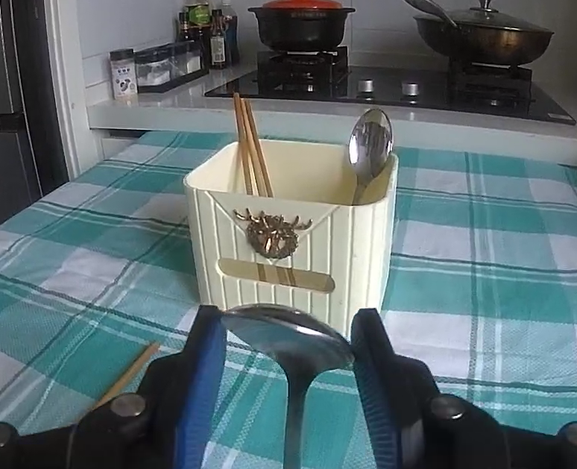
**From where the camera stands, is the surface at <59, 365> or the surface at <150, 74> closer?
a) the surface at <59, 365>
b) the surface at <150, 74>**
a

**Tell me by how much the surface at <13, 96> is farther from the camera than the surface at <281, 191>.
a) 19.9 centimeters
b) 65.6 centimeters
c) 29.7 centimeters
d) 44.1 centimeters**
d

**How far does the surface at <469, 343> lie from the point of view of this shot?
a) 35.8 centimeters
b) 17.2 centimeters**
a

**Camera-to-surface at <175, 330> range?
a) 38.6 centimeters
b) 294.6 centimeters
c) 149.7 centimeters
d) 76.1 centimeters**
a

